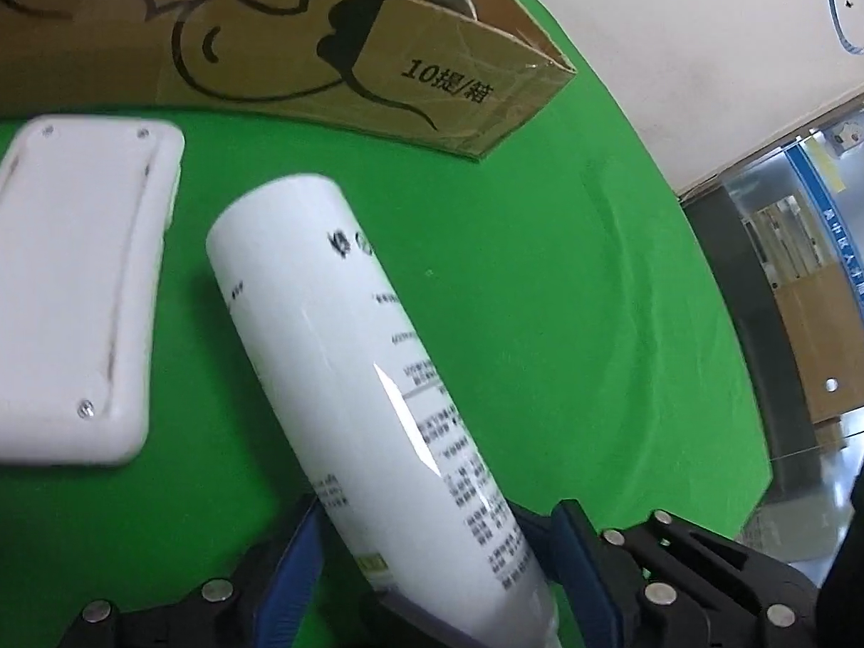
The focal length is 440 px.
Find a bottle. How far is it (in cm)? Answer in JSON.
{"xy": [372, 422], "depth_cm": 9.6}
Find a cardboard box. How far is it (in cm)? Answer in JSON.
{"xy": [241, 36], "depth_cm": 10.5}
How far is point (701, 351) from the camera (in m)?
0.33
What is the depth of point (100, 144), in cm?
8.5
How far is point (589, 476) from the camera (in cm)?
19.8
